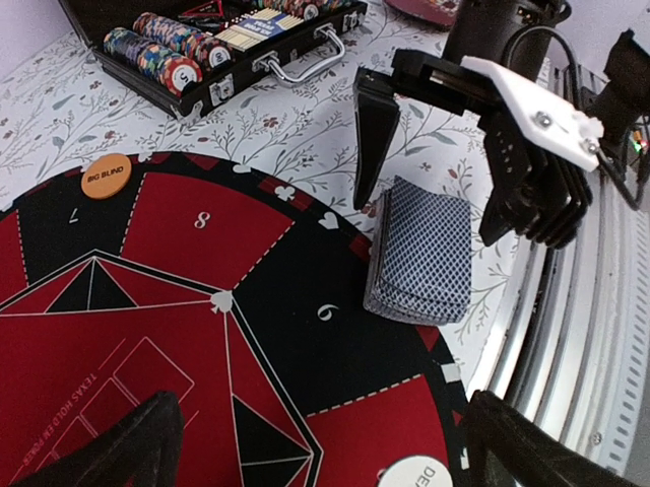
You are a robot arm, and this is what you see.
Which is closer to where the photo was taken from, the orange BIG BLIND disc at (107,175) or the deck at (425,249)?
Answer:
the deck
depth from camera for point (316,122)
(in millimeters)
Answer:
approximately 299 mm
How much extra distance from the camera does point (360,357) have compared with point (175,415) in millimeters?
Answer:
approximately 111 mm
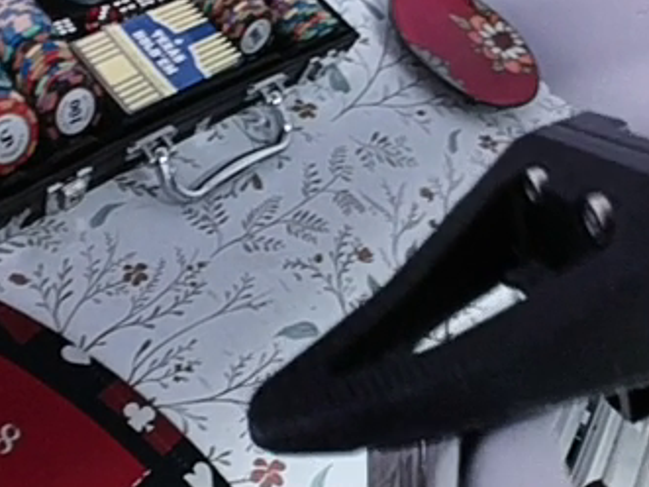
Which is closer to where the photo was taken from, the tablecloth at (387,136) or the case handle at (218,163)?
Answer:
the case handle
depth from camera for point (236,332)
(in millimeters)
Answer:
approximately 352 mm
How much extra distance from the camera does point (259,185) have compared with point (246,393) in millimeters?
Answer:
approximately 74 mm
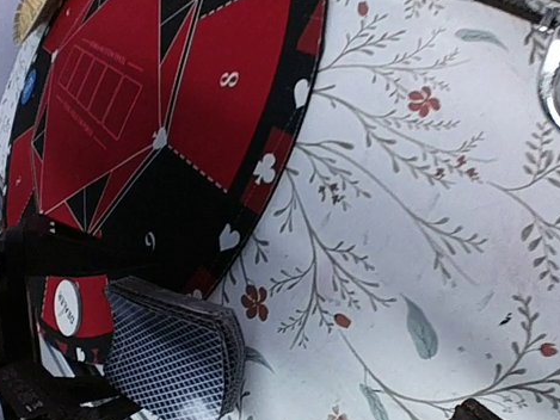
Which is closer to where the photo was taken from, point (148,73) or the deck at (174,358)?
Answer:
the deck at (174,358)
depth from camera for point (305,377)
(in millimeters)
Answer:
approximately 174 mm
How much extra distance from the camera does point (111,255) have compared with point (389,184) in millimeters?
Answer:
approximately 52 mm
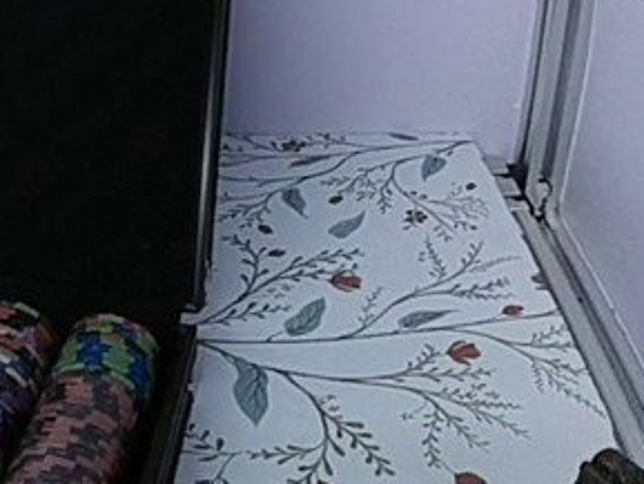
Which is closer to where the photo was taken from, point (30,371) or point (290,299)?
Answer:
point (30,371)
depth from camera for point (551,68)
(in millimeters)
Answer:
approximately 492 mm
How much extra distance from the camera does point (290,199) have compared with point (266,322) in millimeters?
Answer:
approximately 94 mm
